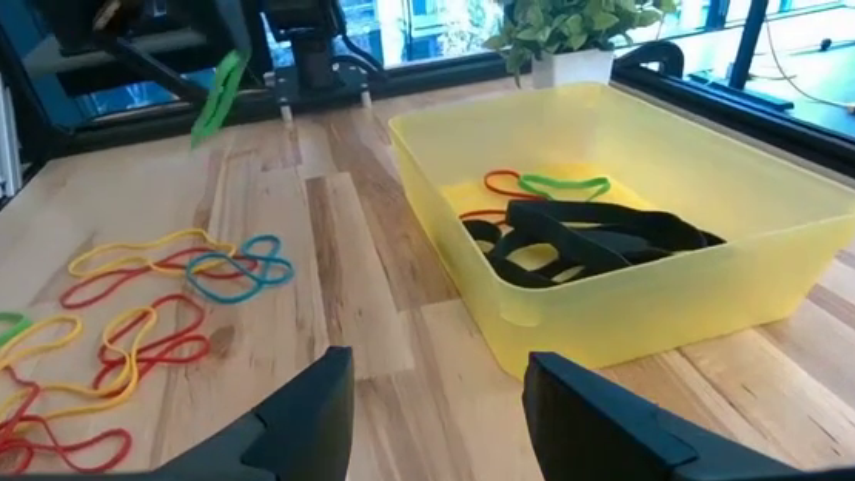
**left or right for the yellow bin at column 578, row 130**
Right

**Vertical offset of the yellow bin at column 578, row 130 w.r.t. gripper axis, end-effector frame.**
Up: 0.024 metres

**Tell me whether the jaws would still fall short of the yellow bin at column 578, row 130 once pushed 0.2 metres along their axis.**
Yes

